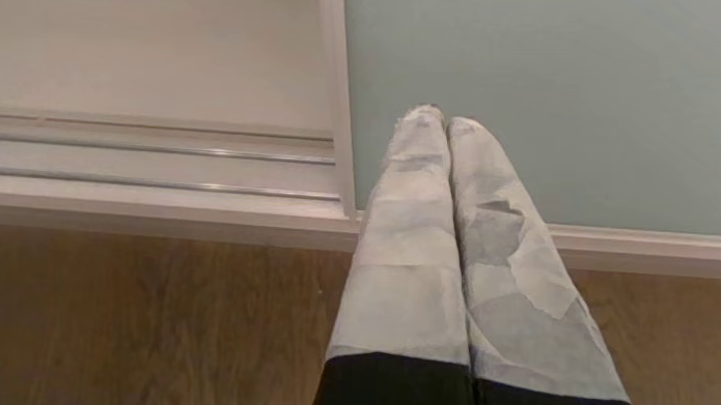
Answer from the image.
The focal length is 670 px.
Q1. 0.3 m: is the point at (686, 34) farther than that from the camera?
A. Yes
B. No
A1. A.

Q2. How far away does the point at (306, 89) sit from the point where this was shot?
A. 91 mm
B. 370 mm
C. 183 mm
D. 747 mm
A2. D.

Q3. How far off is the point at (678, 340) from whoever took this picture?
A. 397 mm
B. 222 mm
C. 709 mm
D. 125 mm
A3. C.

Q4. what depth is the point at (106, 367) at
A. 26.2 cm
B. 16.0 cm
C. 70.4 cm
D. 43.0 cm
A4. C.

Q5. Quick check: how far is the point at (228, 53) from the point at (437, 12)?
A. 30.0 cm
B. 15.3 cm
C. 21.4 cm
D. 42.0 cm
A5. D.

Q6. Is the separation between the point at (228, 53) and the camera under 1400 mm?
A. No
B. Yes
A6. B.

